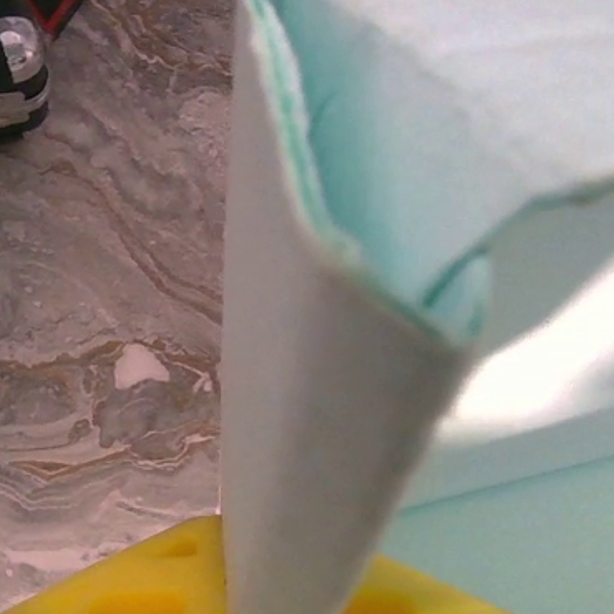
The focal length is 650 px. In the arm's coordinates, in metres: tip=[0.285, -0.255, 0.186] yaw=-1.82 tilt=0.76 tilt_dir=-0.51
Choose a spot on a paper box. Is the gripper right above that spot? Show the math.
Paper box: at (498, 115)
Where the gripper would land: (145, 524)
Error right in the picture: about 0.005 m
Error up in the picture: about 0.036 m
Picture right, in the arm's axes = (cos(yaw), sin(yaw)) = (cos(-1.82), sin(-1.82)) = (-0.247, -0.969)
Picture up, in the arm's axes = (-sin(yaw), cos(yaw)) = (0.969, -0.247)
Move = error right * picture right + error up * picture up = 0.005 * (-0.247, -0.969) + 0.036 * (0.969, -0.247) = (0.034, -0.014) m
Goal = tip + move = (0.285, -0.255) + (0.034, -0.014) = (0.319, -0.269) m
Length of the move = sqrt(0.034^2 + (-0.014)^2) = 0.037 m
Lined up (within 0.02 m)? 0.037 >= 0.02, so no
